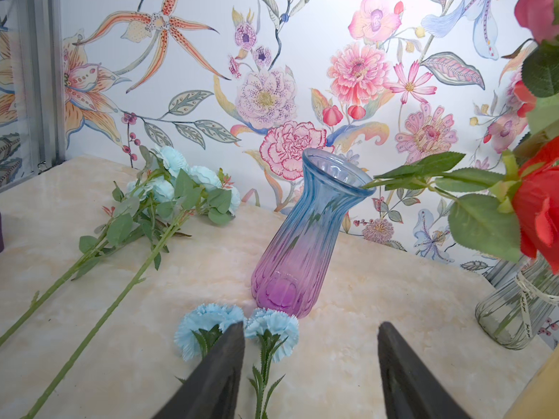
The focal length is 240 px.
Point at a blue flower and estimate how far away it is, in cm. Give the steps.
Location: (266, 319)
Edges: (253, 312), (293, 347)
Apparent size = √((293 - 253)² + (347 - 312)²) = 53 px
True size ≈ 6.4 cm
Depth = focal length × true size / apparent size = 240 × 6.4 / 53 = 29.0 cm
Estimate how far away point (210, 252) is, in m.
0.40
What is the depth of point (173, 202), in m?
0.38
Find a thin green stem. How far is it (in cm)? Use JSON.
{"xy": [175, 227], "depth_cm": 35.6}
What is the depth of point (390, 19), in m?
0.45
